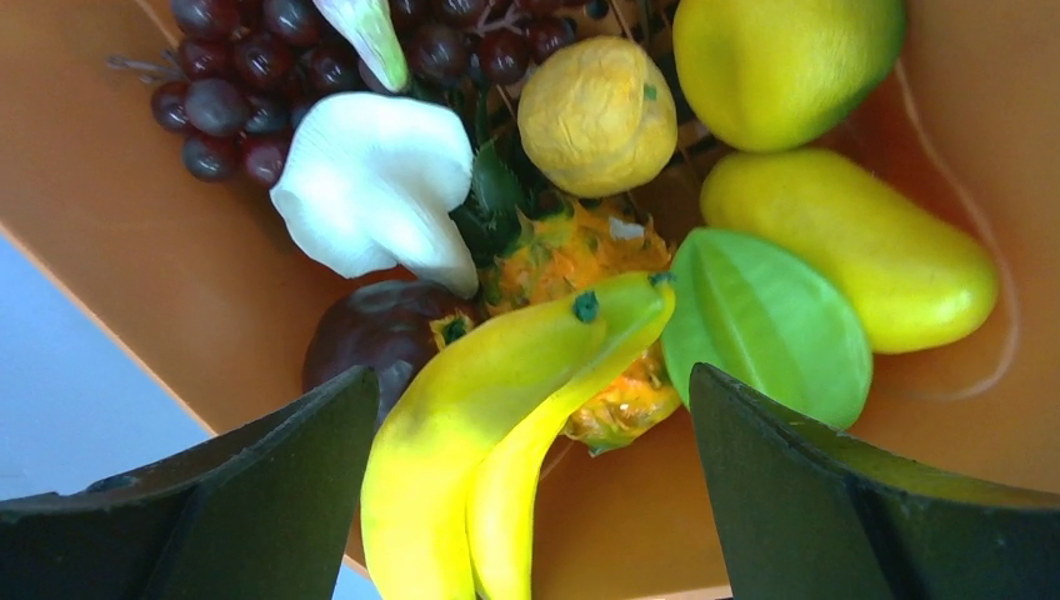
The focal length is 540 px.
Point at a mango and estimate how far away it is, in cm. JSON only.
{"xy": [850, 250], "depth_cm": 17.5}
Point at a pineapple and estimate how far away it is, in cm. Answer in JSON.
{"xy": [563, 250], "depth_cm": 21.3}
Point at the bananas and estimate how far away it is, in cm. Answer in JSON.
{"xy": [500, 414], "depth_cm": 15.2}
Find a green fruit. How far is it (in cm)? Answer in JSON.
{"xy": [764, 325], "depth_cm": 17.3}
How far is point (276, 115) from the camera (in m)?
0.211
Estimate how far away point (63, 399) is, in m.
0.346
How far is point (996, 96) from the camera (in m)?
0.140
